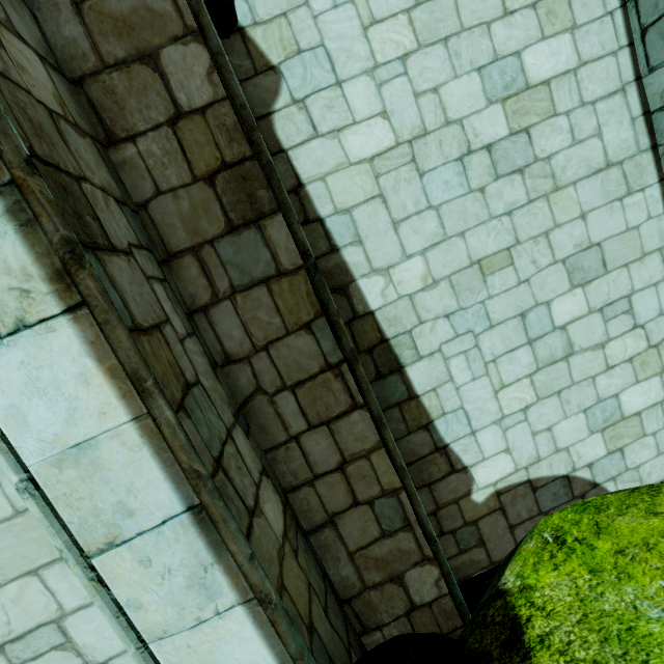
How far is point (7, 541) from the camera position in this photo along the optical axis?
180 centimetres

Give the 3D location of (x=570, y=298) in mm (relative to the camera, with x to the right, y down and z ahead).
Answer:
(2499, -354, 3484)

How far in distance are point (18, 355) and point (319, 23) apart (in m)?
3.33

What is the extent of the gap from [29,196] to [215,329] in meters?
1.31

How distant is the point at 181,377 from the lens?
1808 millimetres

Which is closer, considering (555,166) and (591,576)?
(591,576)

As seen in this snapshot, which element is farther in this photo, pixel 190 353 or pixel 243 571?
pixel 190 353

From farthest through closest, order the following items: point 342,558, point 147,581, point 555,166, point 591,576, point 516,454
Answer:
point 516,454
point 555,166
point 342,558
point 147,581
point 591,576

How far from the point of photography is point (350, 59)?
292 centimetres

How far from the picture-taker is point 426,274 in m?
3.28

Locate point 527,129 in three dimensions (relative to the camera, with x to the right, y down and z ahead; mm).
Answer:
(1872, -1941, 3178)

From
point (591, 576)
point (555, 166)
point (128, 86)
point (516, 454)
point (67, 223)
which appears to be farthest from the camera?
point (516, 454)

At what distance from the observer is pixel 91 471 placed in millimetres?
1467

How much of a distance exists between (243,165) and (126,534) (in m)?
2.24

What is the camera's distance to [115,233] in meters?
1.79

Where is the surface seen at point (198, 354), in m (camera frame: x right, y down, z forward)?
(-0.87, 0.15, 2.17)

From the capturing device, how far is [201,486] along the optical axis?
150 centimetres

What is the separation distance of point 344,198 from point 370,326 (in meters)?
1.23

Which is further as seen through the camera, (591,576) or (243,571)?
(243,571)

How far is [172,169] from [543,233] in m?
3.39

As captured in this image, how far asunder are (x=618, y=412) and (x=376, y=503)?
3076 mm

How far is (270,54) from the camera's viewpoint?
2.84m

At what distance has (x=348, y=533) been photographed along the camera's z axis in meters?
2.79
